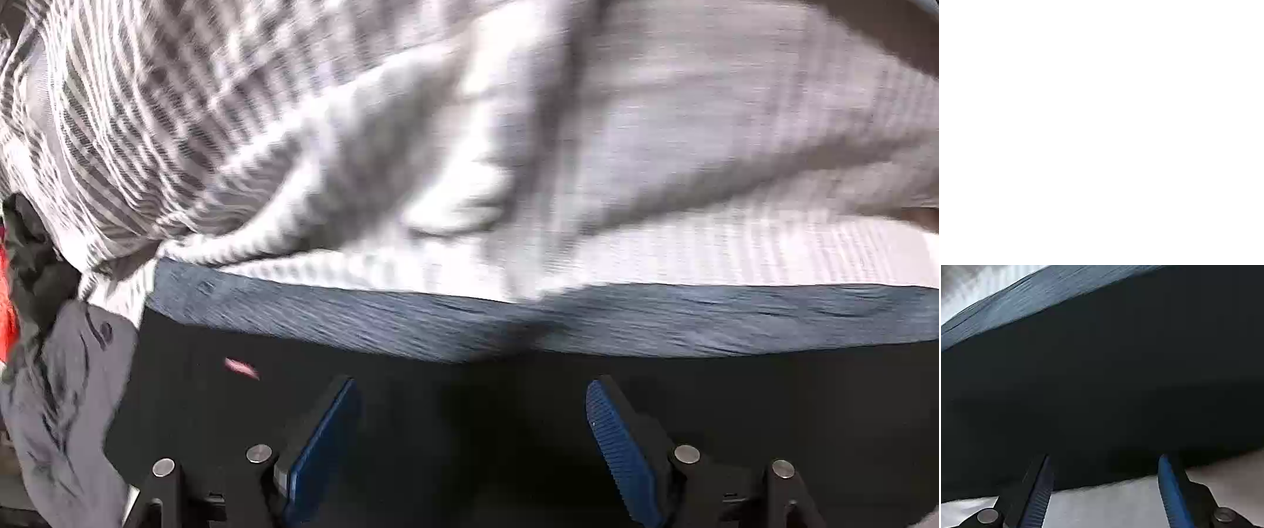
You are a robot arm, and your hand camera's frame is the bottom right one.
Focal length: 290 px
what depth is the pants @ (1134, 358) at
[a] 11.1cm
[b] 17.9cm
b

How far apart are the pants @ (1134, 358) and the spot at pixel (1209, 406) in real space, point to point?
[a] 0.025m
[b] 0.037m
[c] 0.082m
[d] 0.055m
d

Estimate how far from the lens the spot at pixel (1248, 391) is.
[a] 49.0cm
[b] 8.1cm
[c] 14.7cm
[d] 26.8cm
c

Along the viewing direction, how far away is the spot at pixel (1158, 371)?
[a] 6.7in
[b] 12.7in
a

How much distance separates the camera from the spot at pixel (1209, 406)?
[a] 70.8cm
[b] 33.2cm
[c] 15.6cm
c

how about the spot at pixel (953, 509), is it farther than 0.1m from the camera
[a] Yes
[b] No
a

